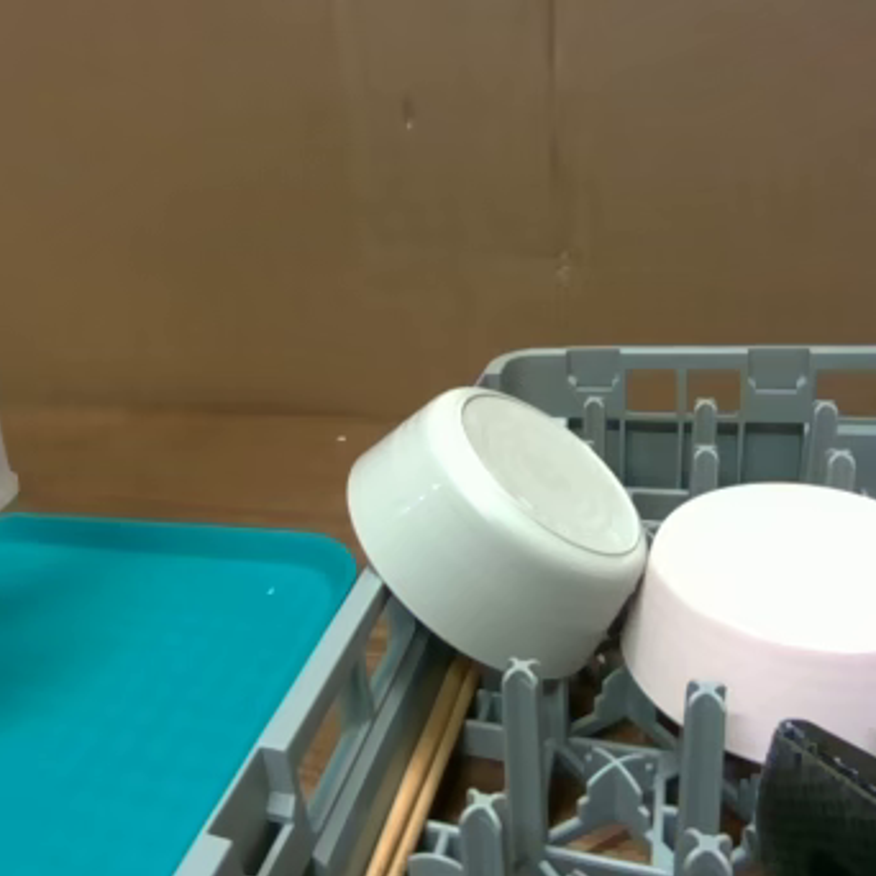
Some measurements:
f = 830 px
> How far in front of the tool tip does the grey dish rack near (272,867) sit along the gripper's pointing direction, ignoring sideways offset?
a) 7.5 centimetres b) 12.4 centimetres c) 4.6 centimetres
a)
> Can you tell me the distance from the gripper's fingers to the bowl near (495,516)?
a) 4.2 centimetres b) 36.5 centimetres c) 8.7 centimetres d) 17.8 centimetres
d)
> Along the tool's pointing axis, how far past the tip is the wooden stick near (413,777)?
a) 5.1 centimetres b) 10.3 centimetres c) 7.2 centimetres d) 14.6 centimetres
d)
> What horizontal-and-vertical displacement aligns the gripper with the wooden stick near (413,777)?
a) 1.8 centimetres to the right / 15.1 centimetres down b) 1.8 centimetres to the right / 15.1 centimetres up
a)
> On which side, left or right, of the fingers is the grey dish rack near (272,867)?
a) right b) left
b)
